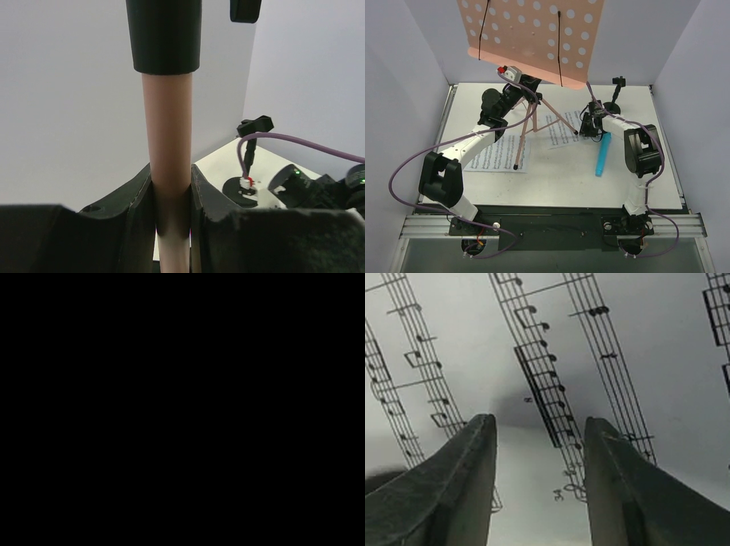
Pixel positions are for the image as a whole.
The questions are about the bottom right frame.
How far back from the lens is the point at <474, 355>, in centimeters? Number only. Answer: 15.3
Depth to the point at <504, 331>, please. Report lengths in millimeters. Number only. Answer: 147
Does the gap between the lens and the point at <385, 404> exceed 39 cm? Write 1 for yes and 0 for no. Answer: 0
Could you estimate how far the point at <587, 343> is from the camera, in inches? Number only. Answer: 5.4
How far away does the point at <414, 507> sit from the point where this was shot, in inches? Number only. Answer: 3.3
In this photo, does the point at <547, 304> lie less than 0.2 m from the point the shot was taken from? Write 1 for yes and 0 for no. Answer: 1
